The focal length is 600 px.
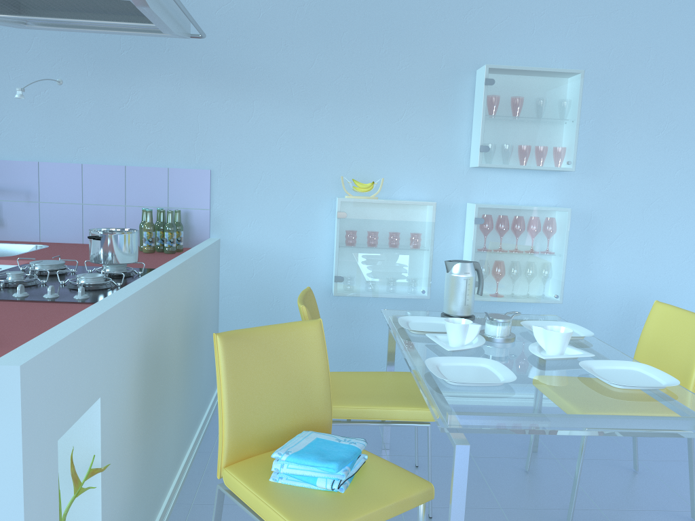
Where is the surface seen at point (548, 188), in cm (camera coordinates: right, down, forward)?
(97, -35, 292)

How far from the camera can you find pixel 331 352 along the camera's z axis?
297cm

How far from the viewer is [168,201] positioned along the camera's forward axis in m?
2.82

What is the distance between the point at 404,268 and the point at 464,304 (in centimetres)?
53

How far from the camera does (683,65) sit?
288cm

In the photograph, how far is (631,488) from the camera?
7.44ft

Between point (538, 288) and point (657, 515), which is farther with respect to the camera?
point (538, 288)

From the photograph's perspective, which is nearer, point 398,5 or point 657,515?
point 657,515

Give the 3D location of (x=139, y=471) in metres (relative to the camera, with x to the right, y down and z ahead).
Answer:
(-0.56, 0.57, 1.61)

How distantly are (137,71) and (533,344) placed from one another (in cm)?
209

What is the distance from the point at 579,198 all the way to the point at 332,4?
1.49 metres

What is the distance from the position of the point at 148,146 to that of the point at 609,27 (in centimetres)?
223

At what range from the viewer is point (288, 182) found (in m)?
2.85

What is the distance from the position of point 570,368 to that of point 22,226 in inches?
96.2

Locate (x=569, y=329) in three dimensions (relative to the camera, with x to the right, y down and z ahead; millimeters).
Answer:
(696, 216, 1889)

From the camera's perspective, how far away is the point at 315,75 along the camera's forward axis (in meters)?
2.79

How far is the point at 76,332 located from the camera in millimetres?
1137

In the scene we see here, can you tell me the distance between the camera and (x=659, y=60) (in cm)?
287

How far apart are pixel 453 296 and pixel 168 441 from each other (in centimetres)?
114

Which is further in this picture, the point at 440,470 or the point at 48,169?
the point at 48,169

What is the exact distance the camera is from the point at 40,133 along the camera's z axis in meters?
2.76
